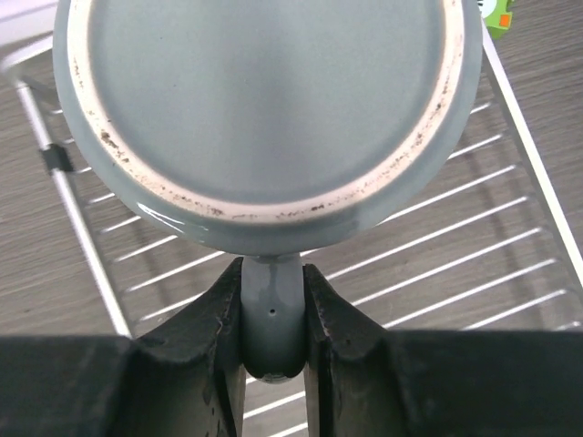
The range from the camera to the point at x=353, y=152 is 8.6 cm.
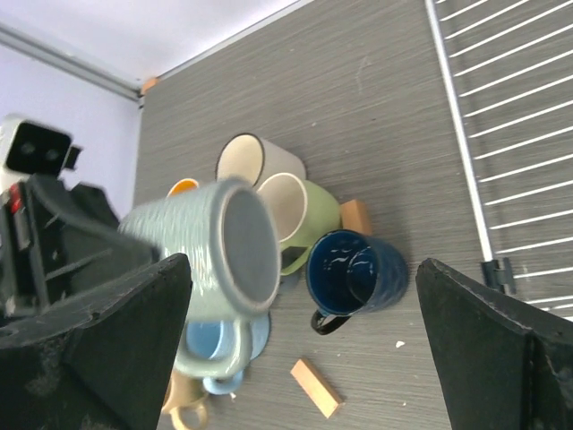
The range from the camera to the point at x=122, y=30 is 74.7 cm.
